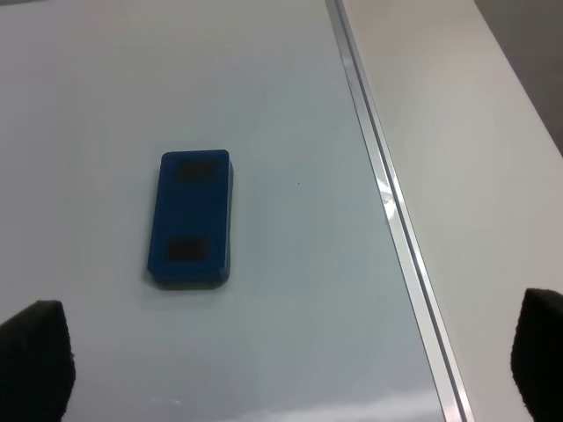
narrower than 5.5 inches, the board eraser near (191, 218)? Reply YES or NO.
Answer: YES.
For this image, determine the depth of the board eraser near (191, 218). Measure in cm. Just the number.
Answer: 39.7
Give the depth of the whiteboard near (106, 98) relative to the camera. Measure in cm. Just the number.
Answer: 50.8
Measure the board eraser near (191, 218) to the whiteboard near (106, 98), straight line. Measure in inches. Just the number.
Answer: 7.3
